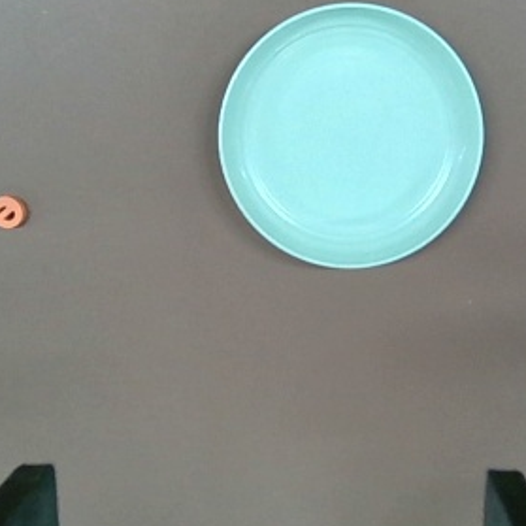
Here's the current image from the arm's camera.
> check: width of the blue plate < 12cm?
no
